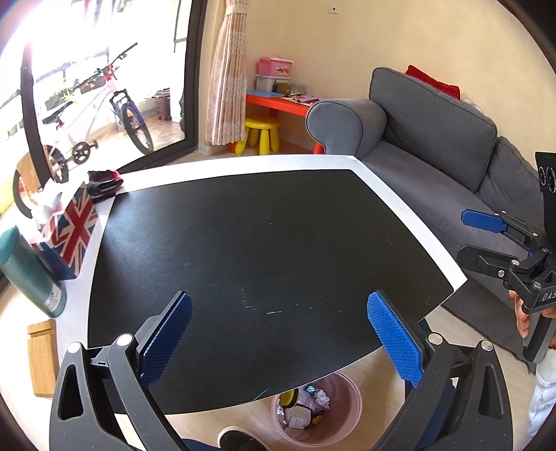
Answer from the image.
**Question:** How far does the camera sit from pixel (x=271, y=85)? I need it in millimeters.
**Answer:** ~1276mm.

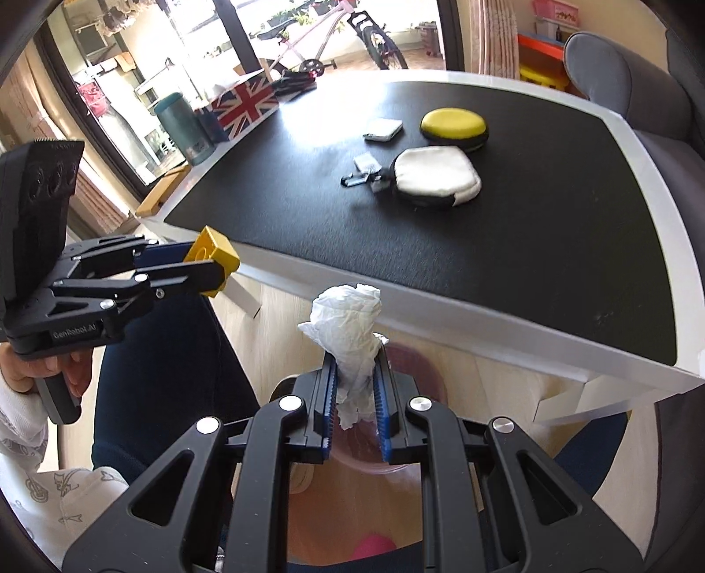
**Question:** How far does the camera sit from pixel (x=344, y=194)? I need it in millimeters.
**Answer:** ~254mm.

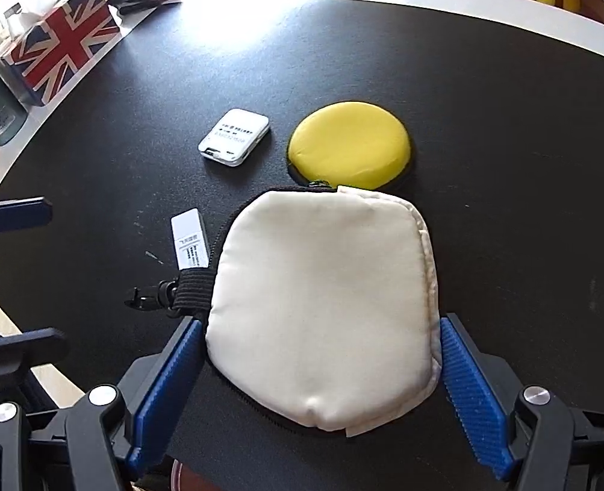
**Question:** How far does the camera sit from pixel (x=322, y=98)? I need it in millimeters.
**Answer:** ~272mm.

